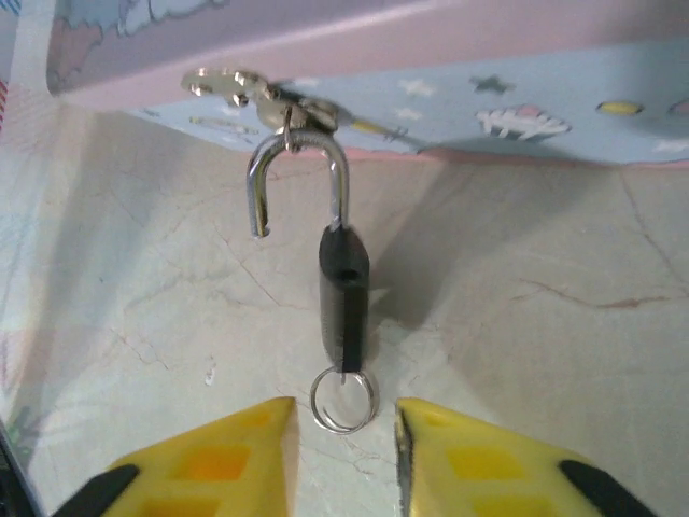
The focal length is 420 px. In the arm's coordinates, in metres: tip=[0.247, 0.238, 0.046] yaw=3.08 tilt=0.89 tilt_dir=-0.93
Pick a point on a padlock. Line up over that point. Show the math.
Padlock: pixel (343, 296)
Spot straight below the gripper: (425, 399)
Offset right in the image ≈ -0.002 m
Offset up in the image ≈ 0.028 m
Image right, in the arm's axes = (cos(yaw), sin(yaw)) = (cos(3.08), sin(3.08)) = (-0.998, 0.062)
Image up, in the arm's axes = (-sin(yaw), cos(yaw)) = (-0.062, -0.998)
Move = offset right * image right + offset up * image up = -0.002 * (-0.998, 0.062) + 0.028 * (-0.062, -0.998) = (0.000, -0.028) m
Target = tip + move = (0.247, 0.238) + (0.000, -0.028) = (0.247, 0.210) m
Length of the move = sqrt(0.000^2 + (-0.028)^2) = 0.028 m
Lined up to begin with (within 0.02 m)? 0.028 >= 0.02, so no
